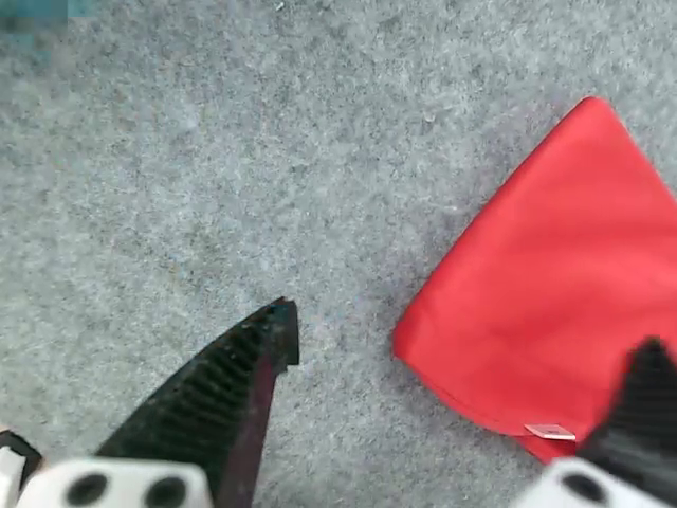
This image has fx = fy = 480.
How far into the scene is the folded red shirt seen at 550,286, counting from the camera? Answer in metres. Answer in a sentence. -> Seen from the camera, the folded red shirt seen at 550,286 lies at a depth of 0.211 metres.
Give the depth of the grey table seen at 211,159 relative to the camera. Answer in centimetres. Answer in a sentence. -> The distance from the camera to the grey table seen at 211,159 is 18.9 centimetres.
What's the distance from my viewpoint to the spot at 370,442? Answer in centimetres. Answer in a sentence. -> The camera is separated from the spot at 370,442 by 23.1 centimetres.
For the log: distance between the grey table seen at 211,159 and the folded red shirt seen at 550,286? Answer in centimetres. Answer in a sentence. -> The real-world distance between the grey table seen at 211,159 and the folded red shirt seen at 550,286 is approximately 15.4 centimetres.
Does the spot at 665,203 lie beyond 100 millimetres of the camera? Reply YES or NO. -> YES
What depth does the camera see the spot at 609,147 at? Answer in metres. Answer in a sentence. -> The distance from the camera to the spot at 609,147 is 0.213 metres.
